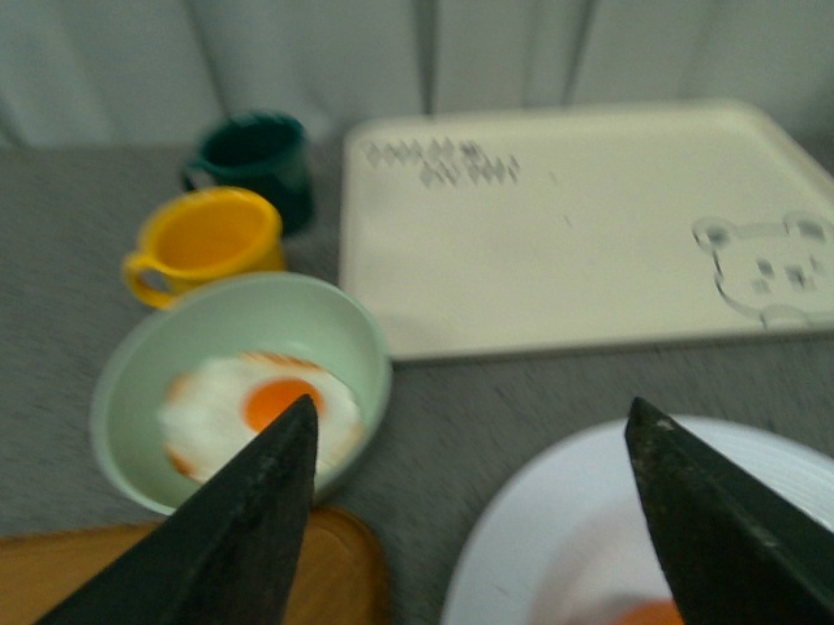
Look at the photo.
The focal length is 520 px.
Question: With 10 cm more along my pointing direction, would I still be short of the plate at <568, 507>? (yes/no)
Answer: no

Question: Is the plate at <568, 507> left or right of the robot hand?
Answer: right

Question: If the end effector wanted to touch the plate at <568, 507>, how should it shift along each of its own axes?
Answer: 5.7 cm to the right, 11.9 cm down, 7.7 cm forward

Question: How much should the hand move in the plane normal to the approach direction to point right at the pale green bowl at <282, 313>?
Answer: 8.5 cm to the left, 7.6 cm down

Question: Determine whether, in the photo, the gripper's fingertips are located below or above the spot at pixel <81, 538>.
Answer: above

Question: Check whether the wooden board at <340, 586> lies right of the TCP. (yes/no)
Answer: no

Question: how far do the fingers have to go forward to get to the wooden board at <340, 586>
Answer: 5.6 cm

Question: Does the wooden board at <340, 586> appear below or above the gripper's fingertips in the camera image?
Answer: below

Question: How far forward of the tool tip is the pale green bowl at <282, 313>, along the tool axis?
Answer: 17.6 cm

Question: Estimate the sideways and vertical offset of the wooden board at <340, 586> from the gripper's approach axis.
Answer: 4.2 cm to the left, 14.2 cm down

